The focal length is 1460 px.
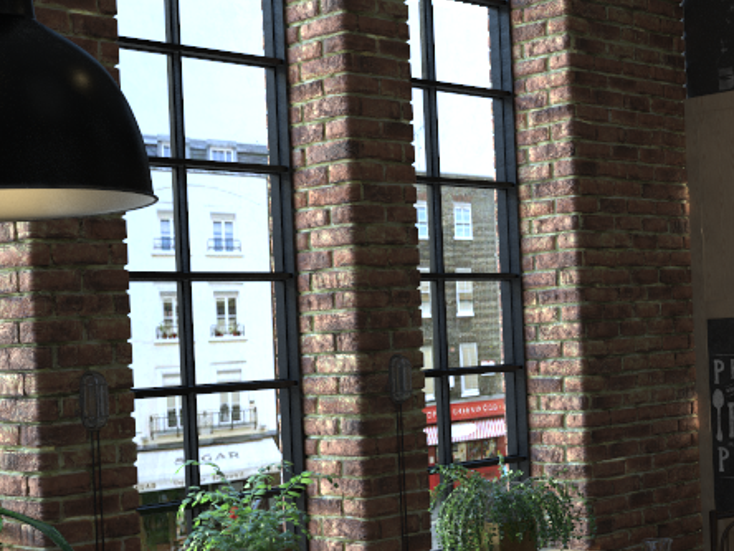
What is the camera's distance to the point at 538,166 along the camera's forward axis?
5549 mm

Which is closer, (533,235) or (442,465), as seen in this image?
(442,465)

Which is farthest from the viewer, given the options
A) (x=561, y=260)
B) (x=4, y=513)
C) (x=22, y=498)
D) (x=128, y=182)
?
(x=561, y=260)

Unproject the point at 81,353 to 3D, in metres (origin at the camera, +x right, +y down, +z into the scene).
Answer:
(-0.73, 0.20, 3.69)

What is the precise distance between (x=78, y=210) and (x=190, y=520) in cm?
191

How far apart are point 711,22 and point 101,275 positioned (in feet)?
10.5

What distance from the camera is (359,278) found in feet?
14.8

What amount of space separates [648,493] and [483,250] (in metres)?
1.14

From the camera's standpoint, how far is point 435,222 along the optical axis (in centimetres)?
528

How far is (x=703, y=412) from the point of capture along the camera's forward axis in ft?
19.6

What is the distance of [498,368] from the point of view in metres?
5.46

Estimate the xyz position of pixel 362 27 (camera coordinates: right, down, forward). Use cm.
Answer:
(-2, -77, 461)

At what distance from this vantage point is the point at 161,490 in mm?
4239

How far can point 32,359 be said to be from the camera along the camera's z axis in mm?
3594

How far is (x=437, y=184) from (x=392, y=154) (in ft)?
2.06

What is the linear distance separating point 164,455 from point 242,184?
901 millimetres

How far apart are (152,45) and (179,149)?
317 mm

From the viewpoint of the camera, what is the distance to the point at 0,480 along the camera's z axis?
145 inches

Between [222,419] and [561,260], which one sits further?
[561,260]

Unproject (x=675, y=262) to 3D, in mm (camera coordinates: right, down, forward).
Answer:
(1199, -47, 5935)

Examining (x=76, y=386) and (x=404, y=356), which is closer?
(x=76, y=386)

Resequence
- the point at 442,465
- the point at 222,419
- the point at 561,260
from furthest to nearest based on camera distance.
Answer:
the point at 561,260
the point at 442,465
the point at 222,419

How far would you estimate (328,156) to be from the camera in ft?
15.1
